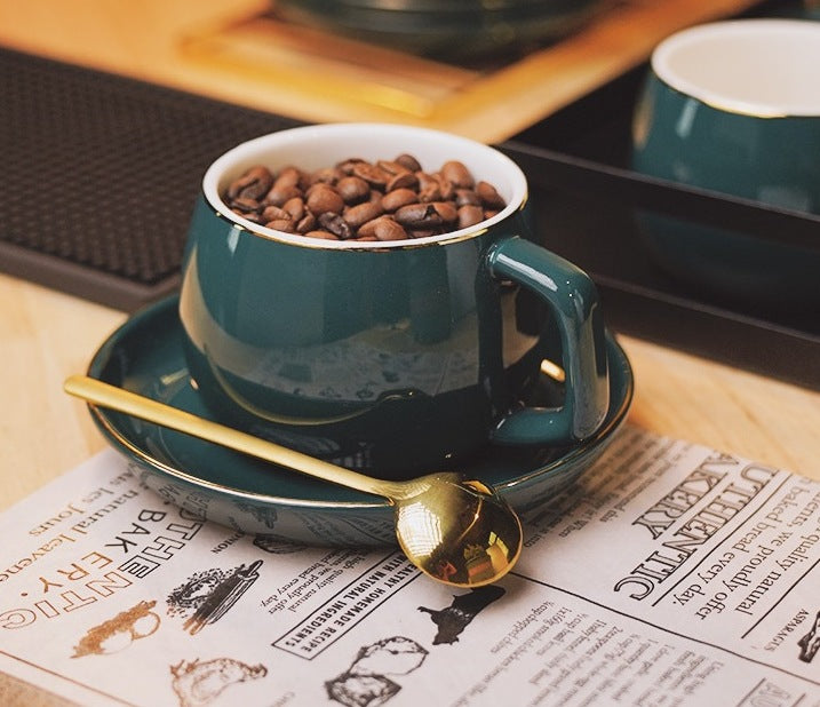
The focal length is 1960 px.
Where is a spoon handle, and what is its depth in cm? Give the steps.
Pixel: (219, 435)
Endpoints: (65, 382), (390, 492)
Size in pixels = sqrt((390 - 65)^2 + (492 - 382)^2) = 343 px
True size ≈ 9.2 cm
Depth = focal length * true size / size in pixels = 1960 * 9.2 / 343 = 52.6 cm
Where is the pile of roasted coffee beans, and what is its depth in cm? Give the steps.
Pixel: (365, 200)
Endpoints: (223, 198), (502, 200)
Size in pixels = sqrt((502 - 223)^2 + (200 - 198)^2) = 279 px
True size ≈ 7.6 cm
Depth = focal length * true size / size in pixels = 1960 * 7.6 / 279 = 53.4 cm
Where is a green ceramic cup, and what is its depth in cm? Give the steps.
Pixel: (389, 319)
Endpoints: (183, 275), (605, 367)
Size in pixels = sqrt((605 - 183)^2 + (367 - 275)^2) = 432 px
True size ≈ 11.3 cm
Depth = focal length * true size / size in pixels = 1960 * 11.3 / 432 = 51.3 cm
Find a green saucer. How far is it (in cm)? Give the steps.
Pixel: (286, 489)
Endpoints: (94, 420), (583, 470)
Size in pixels = sqrt((583 - 94)^2 + (470 - 420)^2) = 492 px
True size ≈ 13.2 cm
Depth = focal length * true size / size in pixels = 1960 * 13.2 / 492 = 52.6 cm
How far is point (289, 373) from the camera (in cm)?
51.3
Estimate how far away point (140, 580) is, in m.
0.507
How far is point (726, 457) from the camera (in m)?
0.563
